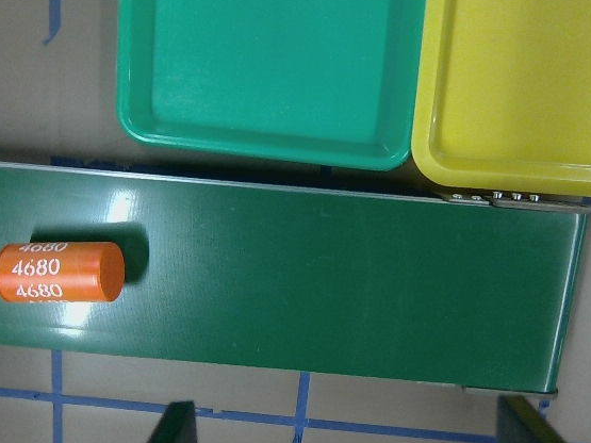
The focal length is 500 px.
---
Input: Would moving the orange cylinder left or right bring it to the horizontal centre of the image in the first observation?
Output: right
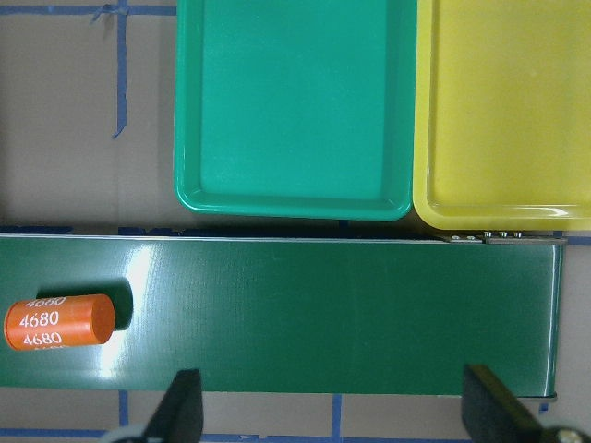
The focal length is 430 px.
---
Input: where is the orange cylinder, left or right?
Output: left
